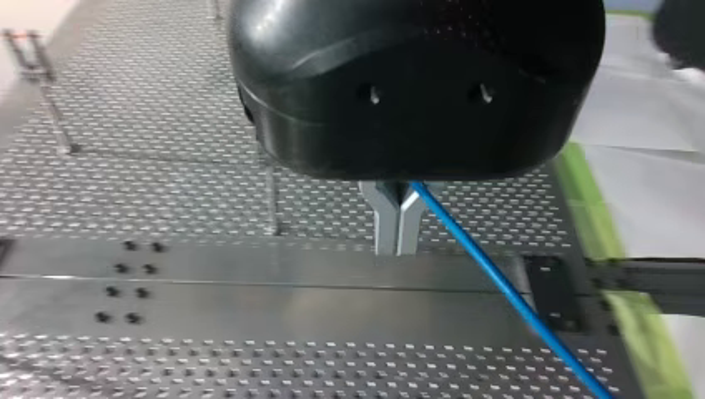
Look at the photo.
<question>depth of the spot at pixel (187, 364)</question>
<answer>483 mm</answer>
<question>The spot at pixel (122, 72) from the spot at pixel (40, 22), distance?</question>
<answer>270 mm</answer>
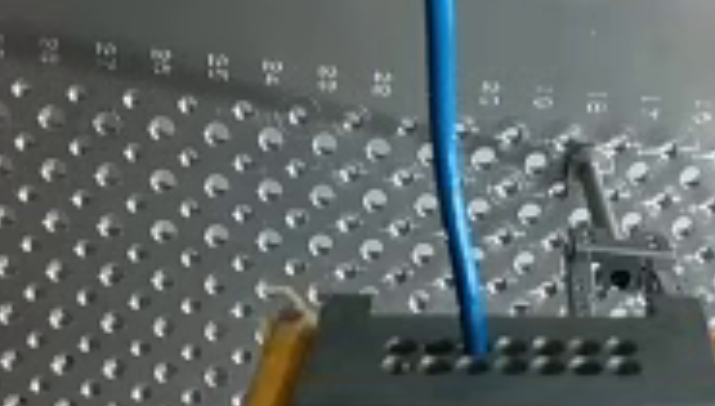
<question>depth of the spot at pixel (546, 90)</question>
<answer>453 mm</answer>
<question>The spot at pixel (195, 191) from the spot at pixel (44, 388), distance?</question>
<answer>114 mm</answer>
